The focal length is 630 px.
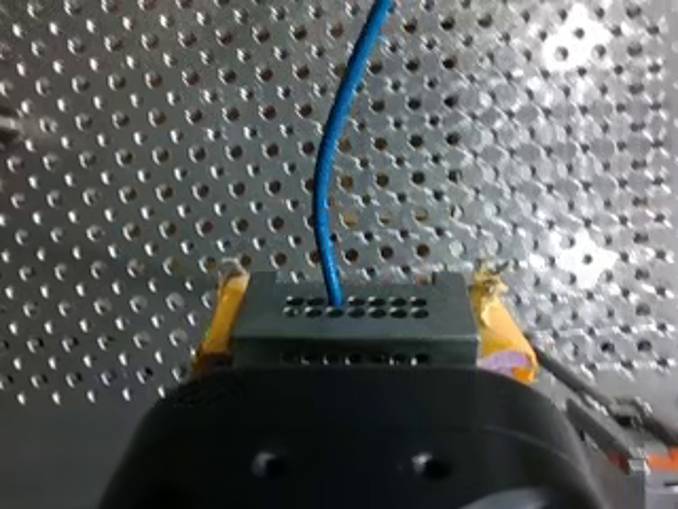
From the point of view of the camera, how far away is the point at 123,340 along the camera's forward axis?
0.362 meters

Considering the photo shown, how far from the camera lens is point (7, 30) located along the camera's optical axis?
352 millimetres

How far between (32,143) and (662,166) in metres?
0.349

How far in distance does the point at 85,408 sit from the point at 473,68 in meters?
0.289

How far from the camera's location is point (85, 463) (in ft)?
1.207

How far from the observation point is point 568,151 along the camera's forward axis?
13.76 inches

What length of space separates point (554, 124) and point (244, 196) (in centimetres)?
17.6

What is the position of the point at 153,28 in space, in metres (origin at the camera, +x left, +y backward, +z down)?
(0.101, -0.350, -0.123)

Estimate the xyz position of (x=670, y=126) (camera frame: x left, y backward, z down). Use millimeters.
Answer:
(-182, -347, -70)

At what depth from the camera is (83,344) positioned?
363 millimetres

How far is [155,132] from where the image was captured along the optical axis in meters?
0.354

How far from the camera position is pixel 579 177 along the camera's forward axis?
1.149 feet

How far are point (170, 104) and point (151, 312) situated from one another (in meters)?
0.116

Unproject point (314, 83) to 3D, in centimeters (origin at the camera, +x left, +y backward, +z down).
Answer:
(1.3, -34.9, -9.3)

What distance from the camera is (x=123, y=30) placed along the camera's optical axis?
351 mm

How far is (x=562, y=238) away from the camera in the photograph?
353 millimetres

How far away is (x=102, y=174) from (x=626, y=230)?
11.52 inches

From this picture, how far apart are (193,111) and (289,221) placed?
0.080 metres
